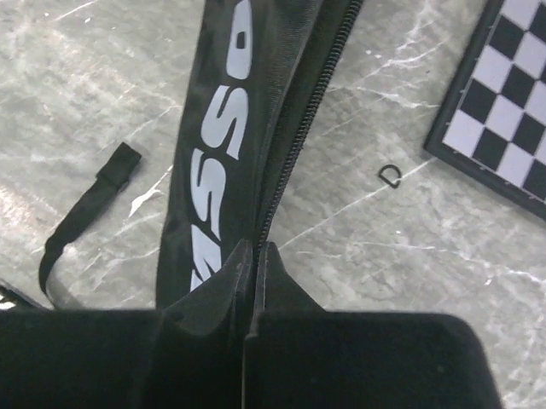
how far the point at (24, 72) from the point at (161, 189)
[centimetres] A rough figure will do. 14 cm
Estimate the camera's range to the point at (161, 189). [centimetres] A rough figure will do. 32 cm
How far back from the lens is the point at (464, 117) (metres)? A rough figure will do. 0.36 m
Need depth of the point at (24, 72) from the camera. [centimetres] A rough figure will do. 29 cm
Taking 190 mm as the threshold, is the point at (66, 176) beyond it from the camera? yes
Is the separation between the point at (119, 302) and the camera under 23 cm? no
